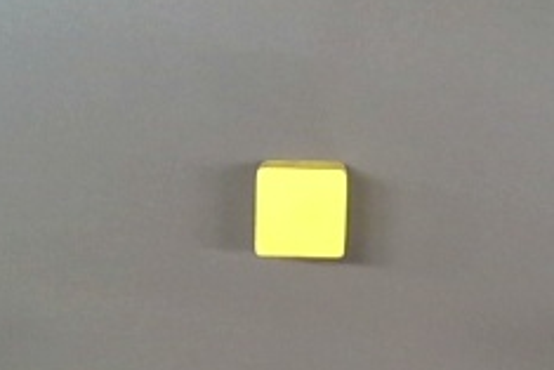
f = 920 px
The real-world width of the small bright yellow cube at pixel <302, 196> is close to 49 millimeters.
